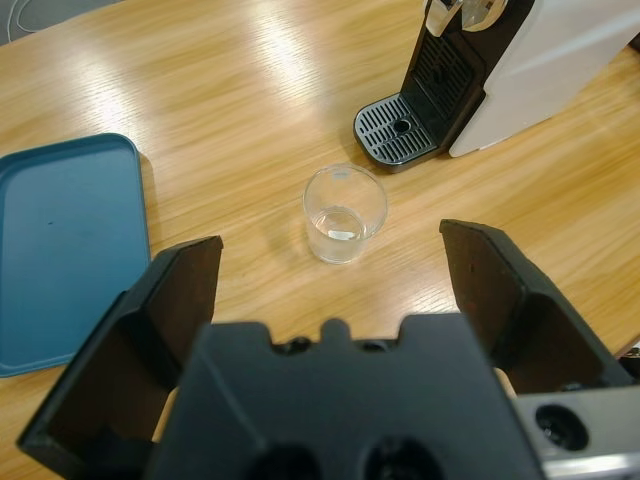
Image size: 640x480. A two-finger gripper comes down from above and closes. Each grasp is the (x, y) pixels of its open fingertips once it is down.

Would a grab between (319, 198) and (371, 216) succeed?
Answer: No

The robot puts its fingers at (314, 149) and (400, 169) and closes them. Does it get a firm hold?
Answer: No

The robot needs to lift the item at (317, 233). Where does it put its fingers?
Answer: [[298, 194], [392, 220]]

